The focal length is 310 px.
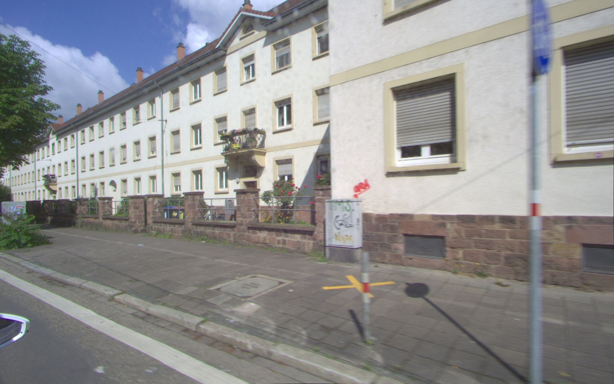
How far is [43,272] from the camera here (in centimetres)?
721

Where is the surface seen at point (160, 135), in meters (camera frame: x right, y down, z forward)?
(-11.53, -4.69, 24.60)

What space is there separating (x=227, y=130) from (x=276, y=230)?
1239 cm

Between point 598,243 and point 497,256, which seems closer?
point 598,243

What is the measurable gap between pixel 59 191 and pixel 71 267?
4429 cm

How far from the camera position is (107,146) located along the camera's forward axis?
31.2 metres

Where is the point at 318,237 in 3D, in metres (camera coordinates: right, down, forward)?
(0.26, 0.91, 7.51)

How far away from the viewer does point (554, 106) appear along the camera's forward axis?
15.6 feet

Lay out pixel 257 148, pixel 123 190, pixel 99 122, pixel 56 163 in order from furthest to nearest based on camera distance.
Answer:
pixel 56 163 > pixel 99 122 > pixel 123 190 > pixel 257 148

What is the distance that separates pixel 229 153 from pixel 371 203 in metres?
12.7

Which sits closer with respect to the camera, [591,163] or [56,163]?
[591,163]

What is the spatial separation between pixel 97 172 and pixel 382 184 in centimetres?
3573

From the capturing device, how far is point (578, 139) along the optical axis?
15.4 feet

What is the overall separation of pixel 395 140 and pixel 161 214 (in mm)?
10295

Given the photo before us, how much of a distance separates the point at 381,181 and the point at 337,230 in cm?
135

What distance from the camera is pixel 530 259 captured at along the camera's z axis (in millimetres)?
4862

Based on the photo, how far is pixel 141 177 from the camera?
1052 inches

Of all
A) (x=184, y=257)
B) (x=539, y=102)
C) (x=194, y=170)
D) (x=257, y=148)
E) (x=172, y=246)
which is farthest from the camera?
(x=194, y=170)

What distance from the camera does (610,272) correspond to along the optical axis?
441cm

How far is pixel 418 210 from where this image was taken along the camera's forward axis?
6040 mm

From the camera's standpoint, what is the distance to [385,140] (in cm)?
643

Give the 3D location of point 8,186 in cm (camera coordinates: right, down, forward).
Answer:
(-5807, -213, 6106)
